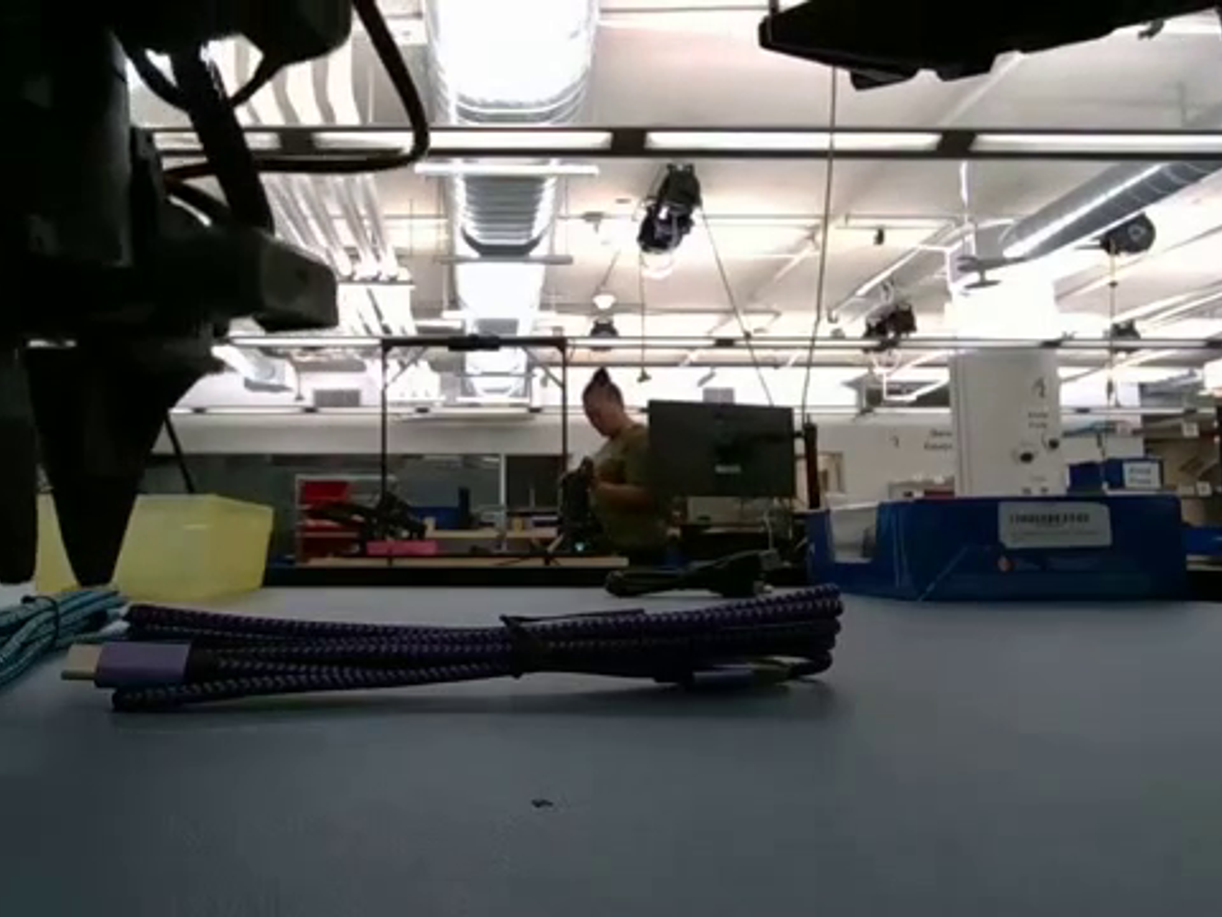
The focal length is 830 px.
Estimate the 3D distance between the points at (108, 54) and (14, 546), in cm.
15.3
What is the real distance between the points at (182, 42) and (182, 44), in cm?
0.3
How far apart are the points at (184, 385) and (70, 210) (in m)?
0.060
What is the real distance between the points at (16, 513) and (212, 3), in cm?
16.3
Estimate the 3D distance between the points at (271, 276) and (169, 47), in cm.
8.9
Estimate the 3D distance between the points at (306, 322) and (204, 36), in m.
0.088
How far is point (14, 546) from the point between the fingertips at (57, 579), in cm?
1.7
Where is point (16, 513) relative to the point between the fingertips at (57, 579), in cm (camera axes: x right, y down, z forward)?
-1.4, -2.1, 0.2
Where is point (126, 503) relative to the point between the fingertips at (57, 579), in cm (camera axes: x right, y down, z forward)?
2.2, -2.4, -0.2
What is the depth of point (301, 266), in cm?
22.7
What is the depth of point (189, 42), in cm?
24.0
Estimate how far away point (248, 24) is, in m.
0.231
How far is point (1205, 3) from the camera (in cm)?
35.7
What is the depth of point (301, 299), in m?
0.226
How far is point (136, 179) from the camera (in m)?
0.274
